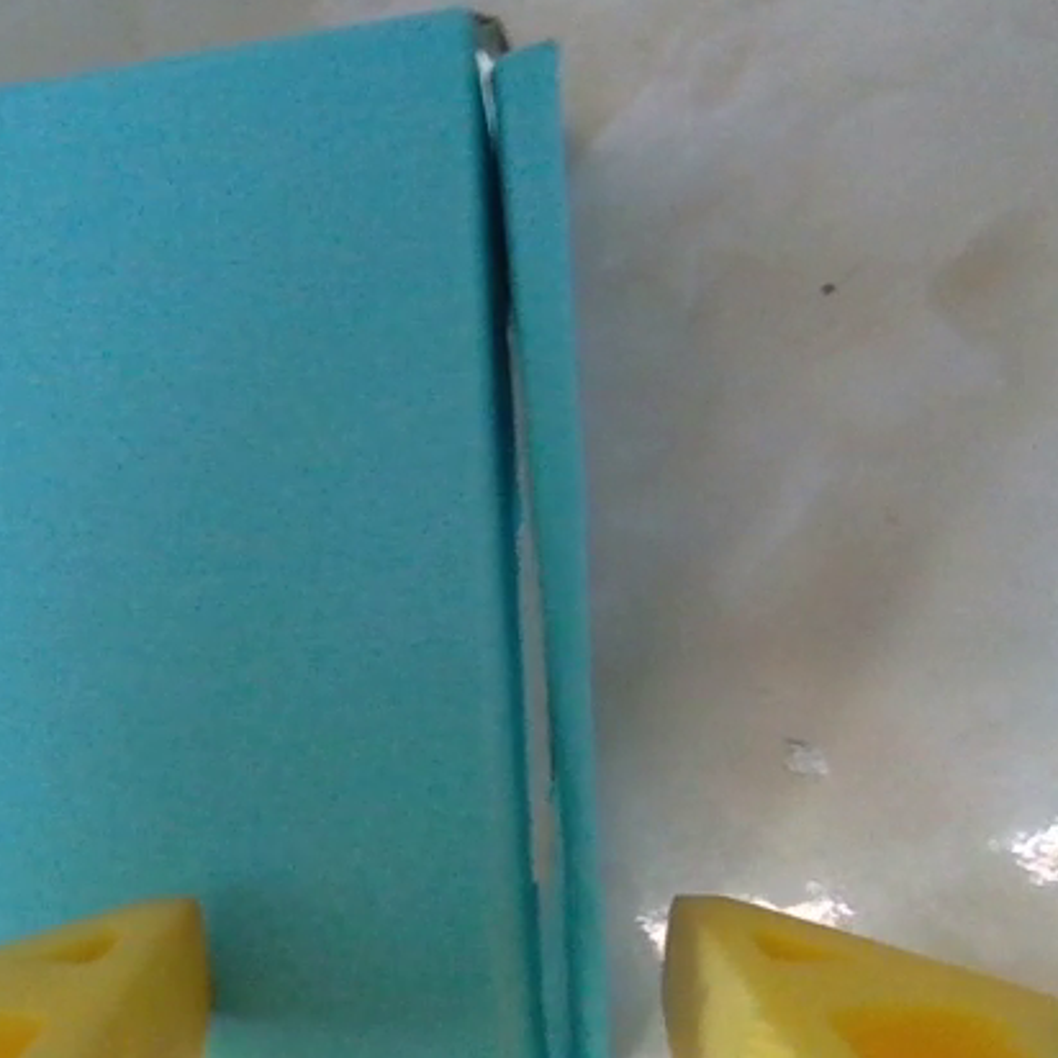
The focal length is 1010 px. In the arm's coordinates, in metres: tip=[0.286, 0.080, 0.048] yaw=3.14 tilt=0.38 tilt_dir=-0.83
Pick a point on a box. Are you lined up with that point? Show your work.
Box: at (44, 502)
Where the gripper would land: (438, 947)
Gap right in the image ≈ -0.038 m
Gap up in the image ≈ 0.041 m
Image right, in the arm's axes = (cos(yaw), sin(yaw)) = (cos(3.14), sin(3.14)) = (-1.000, 0.002)
Image up, in the arm's axes = (-sin(yaw), cos(yaw)) = (-0.002, -1.000)
Move = gap right × image right + gap up × image up = -0.038 × (-1.000, 0.002) + 0.041 × (-0.002, -1.000) = (0.038, -0.041) m
Goal = tip + move = (0.286, 0.080) + (0.038, -0.041) = (0.324, 0.039) m
Distance to move = √(0.038² + (-0.041)²) = 0.056 m
Lined up (within 0.02 m)? 0.056 ≥ 0.02, so no
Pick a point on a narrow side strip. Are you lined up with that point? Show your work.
Narrow side strip: at (540, 453)
Where the gripper would land: (438, 947)
Gap right in the image ≈ 0.008 m
Gap up in the image ≈ 0.045 m
Image right, in the arm's axes = (cos(yaw), sin(yaw)) = (cos(3.14), sin(3.14)) = (-1.000, 0.002)
Image up, in the arm's axes = (-sin(yaw), cos(yaw)) = (-0.002, -1.000)
Move = gap right × image right + gap up × image up = 0.008 × (-1.000, 0.002) + 0.045 × (-0.002, -1.000) = (-0.008, -0.045) m
Goal = tip + move = (0.286, 0.080) + (-0.008, -0.045) = (0.278, 0.035) m
Distance to move = √((-0.008)² + (-0.045)²) = 0.046 m
Lined up (within 0.02 m)? 0.046 ≥ 0.02, so no
